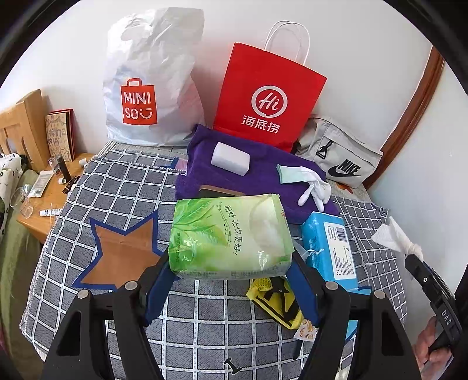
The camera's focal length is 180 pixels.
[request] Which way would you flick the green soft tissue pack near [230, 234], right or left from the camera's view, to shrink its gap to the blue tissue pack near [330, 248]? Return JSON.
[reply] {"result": "right"}
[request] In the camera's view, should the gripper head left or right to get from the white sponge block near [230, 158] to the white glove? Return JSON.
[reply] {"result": "right"}
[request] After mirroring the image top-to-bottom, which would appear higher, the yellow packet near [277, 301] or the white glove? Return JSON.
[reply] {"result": "the yellow packet"}
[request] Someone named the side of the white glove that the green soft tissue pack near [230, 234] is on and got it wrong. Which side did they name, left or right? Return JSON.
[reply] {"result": "right"}
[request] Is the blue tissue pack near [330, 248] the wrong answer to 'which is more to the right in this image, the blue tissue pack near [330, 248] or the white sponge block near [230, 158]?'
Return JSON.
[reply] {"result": "no"}
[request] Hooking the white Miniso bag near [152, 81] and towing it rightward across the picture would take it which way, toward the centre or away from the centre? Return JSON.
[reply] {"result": "toward the centre"}
